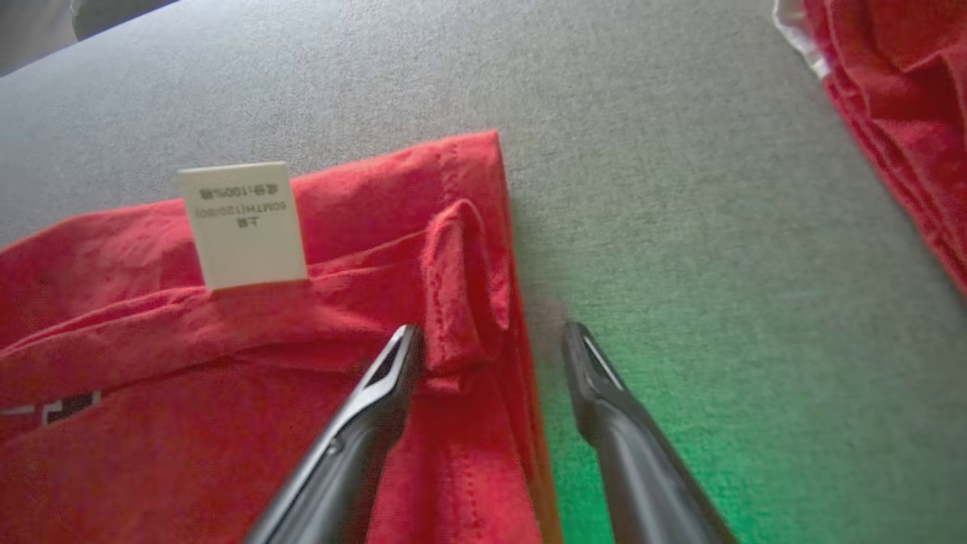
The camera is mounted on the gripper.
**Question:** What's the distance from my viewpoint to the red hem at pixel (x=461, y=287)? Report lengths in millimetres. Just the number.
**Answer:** 94

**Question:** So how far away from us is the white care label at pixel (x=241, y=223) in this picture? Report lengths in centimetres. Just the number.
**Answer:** 10.1

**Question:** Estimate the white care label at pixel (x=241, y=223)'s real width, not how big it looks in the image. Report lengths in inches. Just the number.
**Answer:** 1.1

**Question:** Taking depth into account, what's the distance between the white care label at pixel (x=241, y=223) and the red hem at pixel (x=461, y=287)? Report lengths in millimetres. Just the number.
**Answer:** 64

